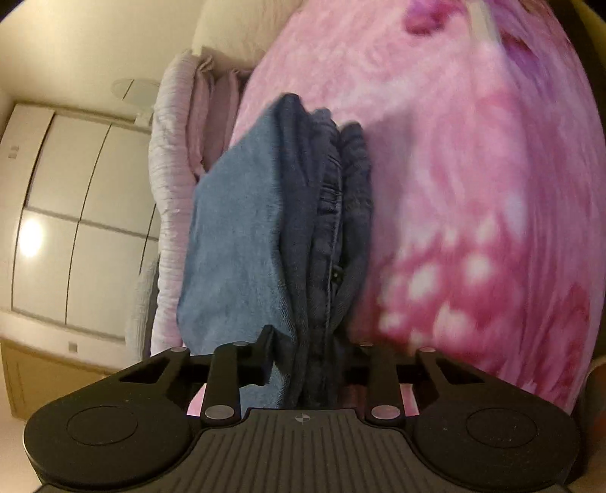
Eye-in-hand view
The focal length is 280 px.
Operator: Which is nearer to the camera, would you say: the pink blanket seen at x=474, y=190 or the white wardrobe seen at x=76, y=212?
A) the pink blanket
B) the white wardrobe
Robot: A
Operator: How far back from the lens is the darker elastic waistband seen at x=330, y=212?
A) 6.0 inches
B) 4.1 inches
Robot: A
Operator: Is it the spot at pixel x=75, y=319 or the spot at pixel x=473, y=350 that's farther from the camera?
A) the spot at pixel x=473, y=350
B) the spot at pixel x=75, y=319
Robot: B
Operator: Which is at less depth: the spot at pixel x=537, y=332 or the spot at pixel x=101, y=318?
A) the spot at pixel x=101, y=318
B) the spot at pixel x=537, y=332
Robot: B
